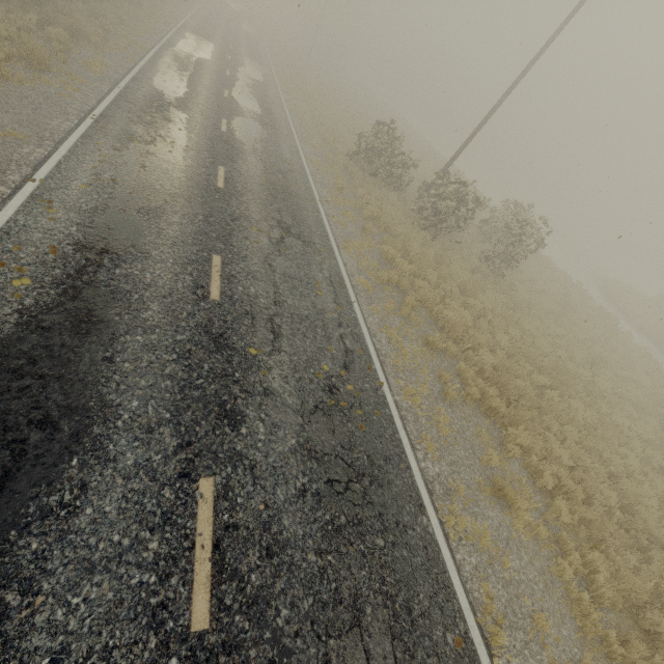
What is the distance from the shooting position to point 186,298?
20.6ft

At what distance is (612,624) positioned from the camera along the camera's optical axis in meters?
5.84

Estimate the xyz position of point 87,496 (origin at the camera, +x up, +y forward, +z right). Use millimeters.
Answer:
(-1825, 3684, -2711)

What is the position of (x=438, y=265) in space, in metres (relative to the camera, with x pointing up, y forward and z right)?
(2.75, 13.65, 4.37)

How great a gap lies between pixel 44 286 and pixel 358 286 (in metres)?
7.09

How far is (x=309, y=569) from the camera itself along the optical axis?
413cm

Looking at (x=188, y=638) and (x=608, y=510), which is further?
(x=608, y=510)

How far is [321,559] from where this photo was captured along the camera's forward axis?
4.26 m

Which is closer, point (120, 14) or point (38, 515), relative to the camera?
point (38, 515)

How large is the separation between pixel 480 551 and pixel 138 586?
16.8 feet

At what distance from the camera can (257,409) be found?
5.34 m

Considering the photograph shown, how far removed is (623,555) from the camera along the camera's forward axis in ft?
23.9

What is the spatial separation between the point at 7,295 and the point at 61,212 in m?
2.47

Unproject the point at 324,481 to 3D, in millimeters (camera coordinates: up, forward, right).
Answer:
(-2261, 5008, -117)

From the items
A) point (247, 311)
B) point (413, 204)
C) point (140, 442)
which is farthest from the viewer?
point (413, 204)

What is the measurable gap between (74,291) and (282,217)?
20.7 ft

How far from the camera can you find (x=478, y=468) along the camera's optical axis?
6977mm

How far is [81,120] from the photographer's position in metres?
9.38

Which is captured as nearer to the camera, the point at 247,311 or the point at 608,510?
the point at 247,311

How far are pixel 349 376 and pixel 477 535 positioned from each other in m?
3.61

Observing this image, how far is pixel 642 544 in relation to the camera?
7.61m

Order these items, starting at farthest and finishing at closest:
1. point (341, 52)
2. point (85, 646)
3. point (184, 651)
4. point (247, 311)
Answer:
point (341, 52) → point (247, 311) → point (184, 651) → point (85, 646)
